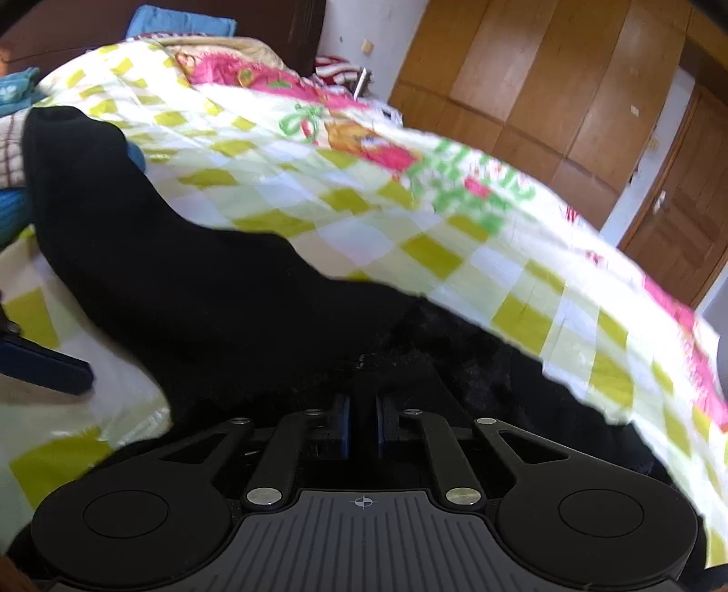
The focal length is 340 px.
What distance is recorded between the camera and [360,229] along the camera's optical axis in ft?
1.02

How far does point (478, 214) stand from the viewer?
42.5 cm

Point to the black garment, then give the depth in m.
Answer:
[182,282], 0.177 m

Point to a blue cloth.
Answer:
[177, 28]

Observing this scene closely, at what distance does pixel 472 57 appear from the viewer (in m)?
1.58

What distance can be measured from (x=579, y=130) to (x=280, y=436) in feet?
7.02

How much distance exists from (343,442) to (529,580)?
0.208 ft

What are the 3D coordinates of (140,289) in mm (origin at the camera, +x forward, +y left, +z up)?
(159, 124, 14)

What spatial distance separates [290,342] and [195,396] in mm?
57

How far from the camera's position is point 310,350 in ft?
0.55

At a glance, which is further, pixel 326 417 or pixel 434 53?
pixel 434 53

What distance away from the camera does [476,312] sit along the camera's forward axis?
0.28 metres

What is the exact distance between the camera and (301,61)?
114.3cm

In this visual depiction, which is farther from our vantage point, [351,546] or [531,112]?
[531,112]

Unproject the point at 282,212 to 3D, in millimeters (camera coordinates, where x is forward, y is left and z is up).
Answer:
(293, 75, 93)

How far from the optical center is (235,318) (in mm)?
165

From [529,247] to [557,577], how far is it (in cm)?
42.4

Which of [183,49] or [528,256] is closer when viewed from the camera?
[528,256]

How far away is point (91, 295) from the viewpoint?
0.14m
